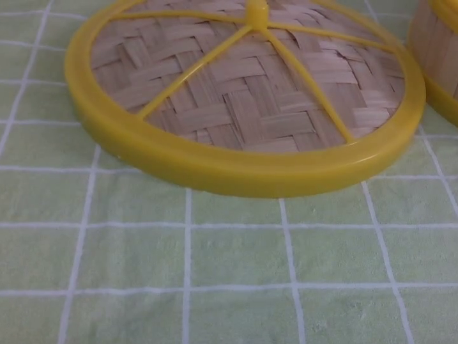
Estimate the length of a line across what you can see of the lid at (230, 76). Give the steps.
Real size ≈ 19.0 cm
Endpoints: (95, 76), (404, 76)
Apparent size = 404 - 95 = 309 px
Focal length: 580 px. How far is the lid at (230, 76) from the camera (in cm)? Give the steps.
Distance from the camera = focal length · real size / apparent size = 580 · 19.0 / 309 = 35.7 cm
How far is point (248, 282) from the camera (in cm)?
26.4
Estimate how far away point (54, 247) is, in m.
0.264
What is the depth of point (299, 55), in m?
0.349
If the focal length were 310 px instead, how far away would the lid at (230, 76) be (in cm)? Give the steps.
Distance from the camera = focal length · real size / apparent size = 310 · 19.0 / 309 = 19.1 cm
